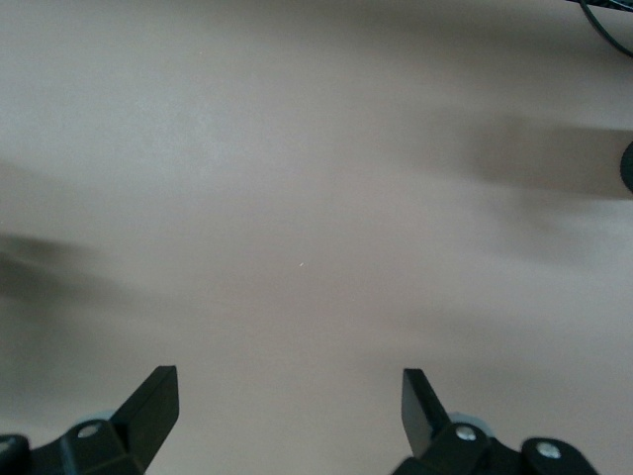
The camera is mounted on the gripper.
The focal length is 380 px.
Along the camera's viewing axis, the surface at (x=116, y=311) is 58.1 centimeters out.
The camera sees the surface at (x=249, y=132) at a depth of 55.3 centimeters.
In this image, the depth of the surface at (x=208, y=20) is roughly 54.3 centimeters.
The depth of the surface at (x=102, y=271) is 57.7 centimeters.
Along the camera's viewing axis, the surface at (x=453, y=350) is 56.3 centimeters out.
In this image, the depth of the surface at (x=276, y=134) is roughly 55.2 centimeters.
